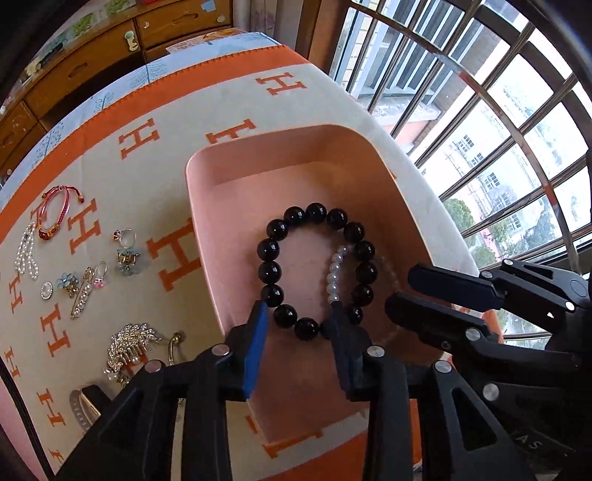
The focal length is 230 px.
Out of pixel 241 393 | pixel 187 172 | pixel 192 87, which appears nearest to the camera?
pixel 241 393

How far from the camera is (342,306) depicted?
0.12m

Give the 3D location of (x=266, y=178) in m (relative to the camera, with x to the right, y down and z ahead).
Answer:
(-0.022, -0.057, 0.173)

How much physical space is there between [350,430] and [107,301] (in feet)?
0.71

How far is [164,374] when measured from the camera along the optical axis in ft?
0.20

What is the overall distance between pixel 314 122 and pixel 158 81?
23.1cm

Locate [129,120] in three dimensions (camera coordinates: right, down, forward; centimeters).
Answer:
(-19.5, -15.5, 18.2)

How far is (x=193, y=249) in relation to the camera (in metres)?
0.15

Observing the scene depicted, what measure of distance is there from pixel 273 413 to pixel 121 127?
320 mm

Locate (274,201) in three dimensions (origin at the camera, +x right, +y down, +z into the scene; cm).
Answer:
(-1.5, -3.7, 16.8)

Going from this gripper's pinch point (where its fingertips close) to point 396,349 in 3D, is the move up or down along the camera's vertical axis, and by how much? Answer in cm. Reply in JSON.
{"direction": "down", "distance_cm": 3.6}

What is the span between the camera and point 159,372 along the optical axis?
0.201ft

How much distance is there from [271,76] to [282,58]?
0.199 feet

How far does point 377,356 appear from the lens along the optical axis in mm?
73

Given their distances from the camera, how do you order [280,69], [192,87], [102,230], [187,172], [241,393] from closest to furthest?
[241,393] < [187,172] < [102,230] < [192,87] < [280,69]

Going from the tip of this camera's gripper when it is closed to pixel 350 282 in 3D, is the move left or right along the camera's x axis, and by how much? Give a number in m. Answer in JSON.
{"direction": "right", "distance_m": 0.040}

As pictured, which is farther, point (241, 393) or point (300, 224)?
point (300, 224)

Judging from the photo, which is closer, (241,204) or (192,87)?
(241,204)

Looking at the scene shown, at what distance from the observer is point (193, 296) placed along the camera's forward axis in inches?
5.78

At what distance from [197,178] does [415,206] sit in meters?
0.19

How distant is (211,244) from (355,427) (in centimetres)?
17.6

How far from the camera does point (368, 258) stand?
0.16 metres

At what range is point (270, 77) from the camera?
220mm

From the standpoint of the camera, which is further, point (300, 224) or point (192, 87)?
point (192, 87)

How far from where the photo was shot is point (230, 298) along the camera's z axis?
14.7 cm

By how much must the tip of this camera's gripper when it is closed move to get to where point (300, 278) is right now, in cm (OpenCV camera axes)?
(0.4, -1.6, 2.6)

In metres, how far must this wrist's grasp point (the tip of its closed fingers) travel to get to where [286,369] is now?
0.04
